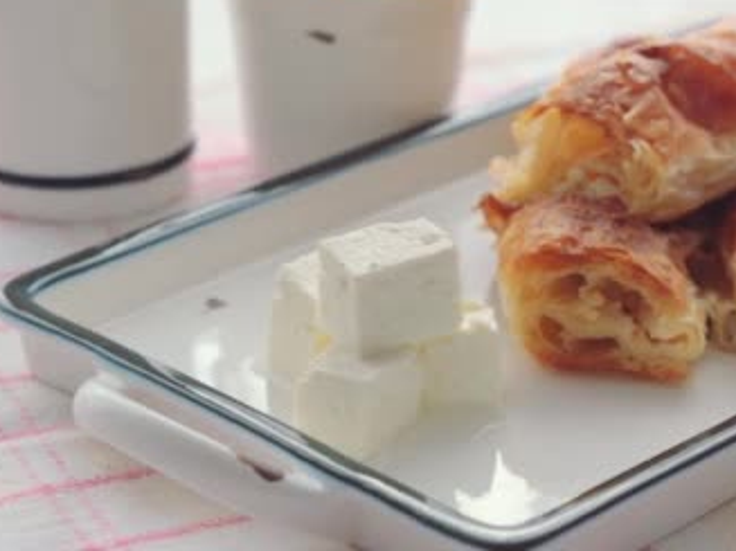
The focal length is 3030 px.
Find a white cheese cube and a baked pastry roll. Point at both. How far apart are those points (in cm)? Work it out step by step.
White cheese cube: pixel (390, 286), depth ≈ 60.9 cm
Baked pastry roll: pixel (723, 95), depth ≈ 69.8 cm
Difference in the image plane ≈ 8.7 cm
Depth difference = 69.8 − 60.9 = 8.9 cm
Total distance = √(difference in the image plane² + depth difference²) = √(8.7² + 8.9²) = 12.4 cm
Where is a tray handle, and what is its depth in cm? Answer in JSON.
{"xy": [208, 459], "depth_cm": 59.3}
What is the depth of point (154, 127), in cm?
73.5
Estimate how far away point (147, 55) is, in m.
0.726
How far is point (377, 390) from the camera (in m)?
0.608
